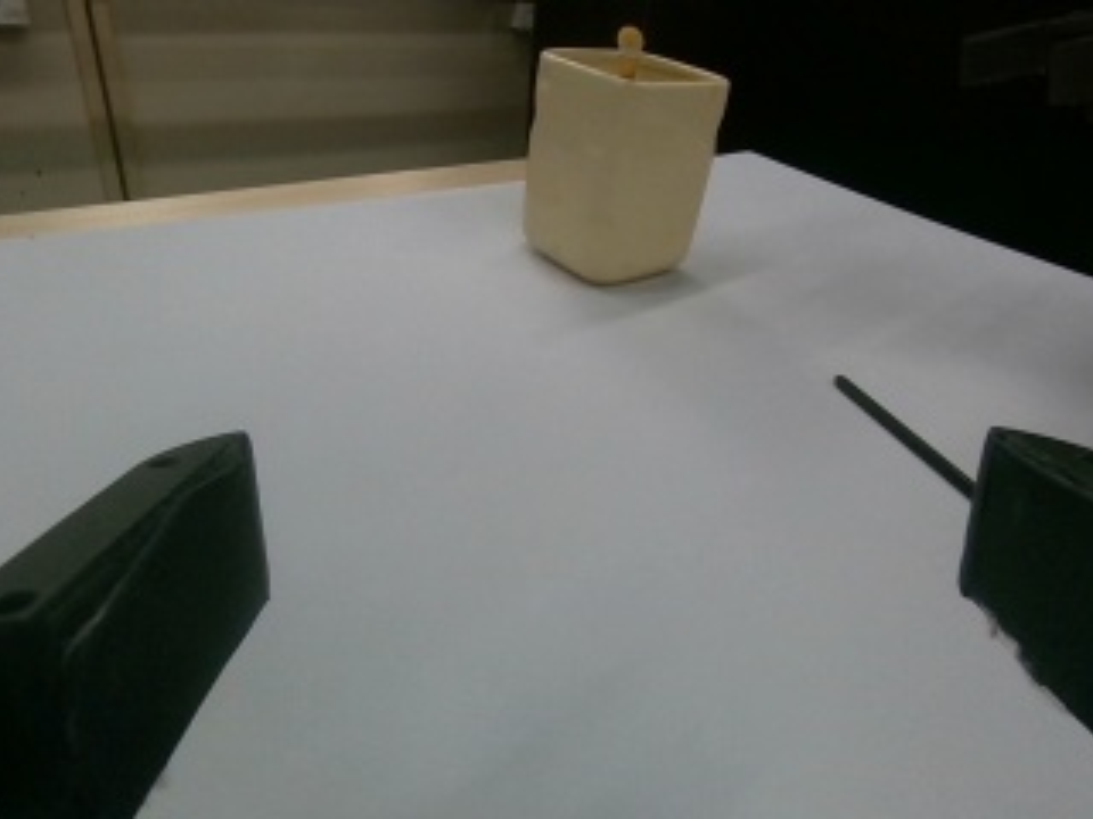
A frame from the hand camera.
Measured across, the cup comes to 100 mm.
